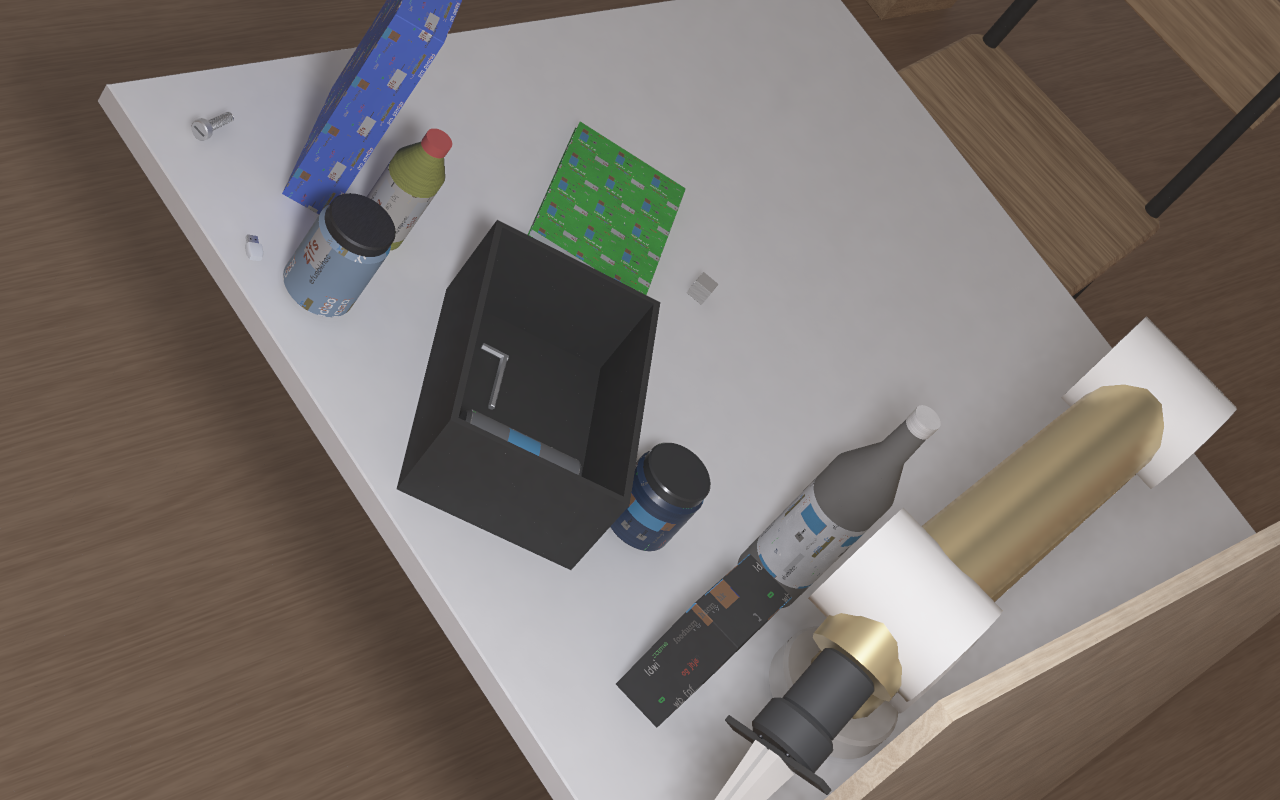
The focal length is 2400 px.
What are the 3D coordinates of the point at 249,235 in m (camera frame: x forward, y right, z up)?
(2.487, -0.404, 0.170)

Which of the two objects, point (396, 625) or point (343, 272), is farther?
point (396, 625)

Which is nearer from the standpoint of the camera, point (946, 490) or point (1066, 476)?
point (1066, 476)

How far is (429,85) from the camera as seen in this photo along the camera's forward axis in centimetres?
279.7

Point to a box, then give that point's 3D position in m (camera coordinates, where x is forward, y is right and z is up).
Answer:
[369,97], at (2.452, -0.276, 0.309)

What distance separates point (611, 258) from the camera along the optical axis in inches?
108.58

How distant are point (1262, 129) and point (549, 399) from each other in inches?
121.38

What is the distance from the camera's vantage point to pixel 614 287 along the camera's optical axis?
100.95 inches

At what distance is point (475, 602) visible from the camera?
235.4 cm

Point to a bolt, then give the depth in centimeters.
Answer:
[209, 126], 253.2 centimeters

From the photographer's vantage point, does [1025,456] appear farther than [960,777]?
No

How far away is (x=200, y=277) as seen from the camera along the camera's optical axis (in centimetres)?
333.6

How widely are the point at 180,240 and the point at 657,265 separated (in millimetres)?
872

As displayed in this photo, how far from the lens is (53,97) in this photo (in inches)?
133.78

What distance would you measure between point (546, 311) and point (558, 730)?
1.656ft

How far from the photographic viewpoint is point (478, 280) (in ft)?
8.121

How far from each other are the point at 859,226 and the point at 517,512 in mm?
858

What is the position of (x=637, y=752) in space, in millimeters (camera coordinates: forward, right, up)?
(2345, -2, -344)

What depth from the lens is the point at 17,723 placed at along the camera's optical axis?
9.072 ft
